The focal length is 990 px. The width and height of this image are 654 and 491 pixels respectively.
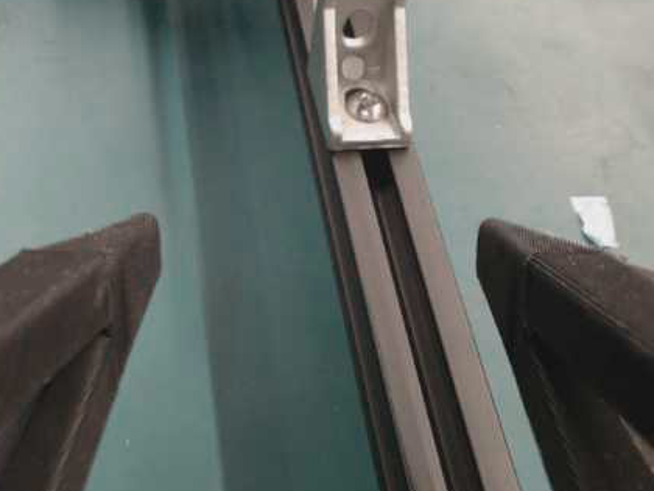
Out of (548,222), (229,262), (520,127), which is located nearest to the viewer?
(229,262)

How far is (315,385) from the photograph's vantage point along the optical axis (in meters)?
0.223

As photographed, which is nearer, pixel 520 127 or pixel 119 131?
pixel 119 131

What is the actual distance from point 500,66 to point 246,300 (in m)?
0.119

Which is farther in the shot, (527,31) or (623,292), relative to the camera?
(527,31)

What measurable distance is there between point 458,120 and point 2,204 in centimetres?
12.6

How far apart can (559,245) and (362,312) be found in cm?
6.3

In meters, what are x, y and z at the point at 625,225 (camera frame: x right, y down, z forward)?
(0.078, -0.005, 0.267)

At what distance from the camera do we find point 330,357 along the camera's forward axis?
0.748ft

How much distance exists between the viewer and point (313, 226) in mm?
252

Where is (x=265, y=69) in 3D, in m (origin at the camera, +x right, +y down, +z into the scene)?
(-0.018, -0.051, 0.290)

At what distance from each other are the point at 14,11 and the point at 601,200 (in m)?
0.176

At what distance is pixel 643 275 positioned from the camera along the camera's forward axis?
0.129 m

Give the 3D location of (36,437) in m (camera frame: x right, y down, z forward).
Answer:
(-0.039, 0.026, 0.135)

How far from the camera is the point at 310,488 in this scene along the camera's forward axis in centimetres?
20.7

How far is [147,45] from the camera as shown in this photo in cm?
29.0

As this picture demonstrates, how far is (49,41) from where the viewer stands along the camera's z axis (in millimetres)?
286

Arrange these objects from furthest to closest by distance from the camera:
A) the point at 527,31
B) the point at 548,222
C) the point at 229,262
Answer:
the point at 527,31 > the point at 548,222 > the point at 229,262

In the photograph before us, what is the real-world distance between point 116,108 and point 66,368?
14.1 cm

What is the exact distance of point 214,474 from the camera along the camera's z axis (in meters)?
0.206

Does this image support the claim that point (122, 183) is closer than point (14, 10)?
Yes

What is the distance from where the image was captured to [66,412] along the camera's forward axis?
13.8cm
